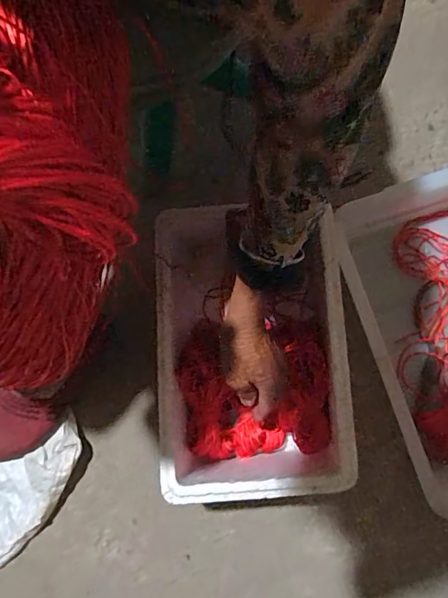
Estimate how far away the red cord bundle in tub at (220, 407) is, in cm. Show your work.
Edge pixels: (178, 388), (330, 388)
Real size ≈ 19.8 cm
Size in pixels = 330 - 178 = 152 px
Focal length ≈ 430 px
Distance from the camera = focal length · real size / size in pixels = 430 · 19.8 / 152 = 56.0 cm
